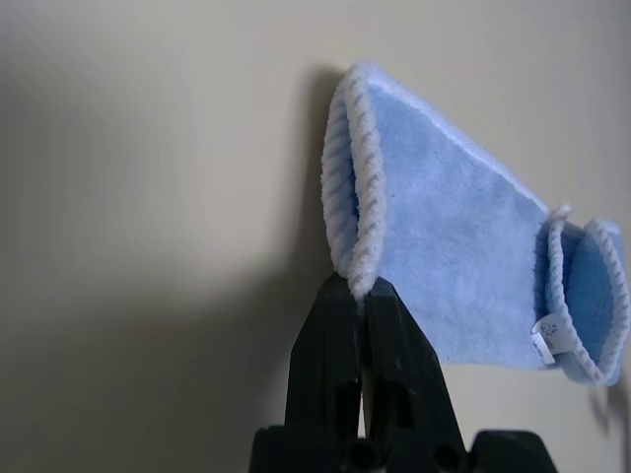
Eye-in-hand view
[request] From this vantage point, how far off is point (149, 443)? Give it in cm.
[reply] 9.9 centimetres.
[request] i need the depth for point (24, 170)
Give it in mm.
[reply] 84 millimetres.
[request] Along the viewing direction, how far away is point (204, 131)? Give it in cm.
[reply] 11.2 centimetres.
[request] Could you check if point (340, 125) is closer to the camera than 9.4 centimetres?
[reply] No.
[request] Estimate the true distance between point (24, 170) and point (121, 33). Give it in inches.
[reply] 1.7 inches.
